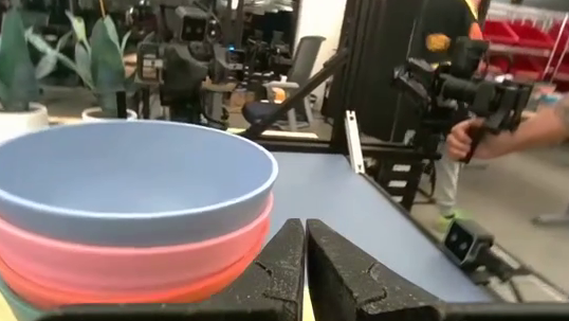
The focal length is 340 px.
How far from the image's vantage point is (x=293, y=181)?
0.655 metres

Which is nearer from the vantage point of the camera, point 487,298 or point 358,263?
point 358,263

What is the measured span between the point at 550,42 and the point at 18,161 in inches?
125.23

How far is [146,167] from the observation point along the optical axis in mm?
262

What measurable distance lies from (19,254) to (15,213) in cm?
1.9

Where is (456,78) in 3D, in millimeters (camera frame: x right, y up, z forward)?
(349, 165, 712)

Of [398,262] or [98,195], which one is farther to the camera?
[398,262]

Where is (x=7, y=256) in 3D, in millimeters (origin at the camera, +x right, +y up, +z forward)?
(-122, -42, 144)

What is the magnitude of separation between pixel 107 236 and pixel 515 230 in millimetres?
2522

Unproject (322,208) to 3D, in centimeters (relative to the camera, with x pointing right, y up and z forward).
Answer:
(6.0, -7.8, 55.8)

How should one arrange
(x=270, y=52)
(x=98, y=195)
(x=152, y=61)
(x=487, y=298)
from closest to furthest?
(x=98, y=195), (x=487, y=298), (x=152, y=61), (x=270, y=52)

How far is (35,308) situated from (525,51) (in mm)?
3183

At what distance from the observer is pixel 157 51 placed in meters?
0.553

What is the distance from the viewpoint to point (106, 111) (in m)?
0.653

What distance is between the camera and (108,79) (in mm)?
606

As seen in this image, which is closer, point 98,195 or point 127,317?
point 127,317

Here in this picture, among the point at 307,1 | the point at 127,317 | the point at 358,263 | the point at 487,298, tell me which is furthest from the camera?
the point at 307,1

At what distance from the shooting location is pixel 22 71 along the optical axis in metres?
0.567

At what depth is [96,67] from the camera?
0.595 metres

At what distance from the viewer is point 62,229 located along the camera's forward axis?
130 mm

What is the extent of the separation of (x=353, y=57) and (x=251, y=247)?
2.175 feet

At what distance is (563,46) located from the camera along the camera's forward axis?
2415 mm

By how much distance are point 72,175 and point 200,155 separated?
3.49 inches
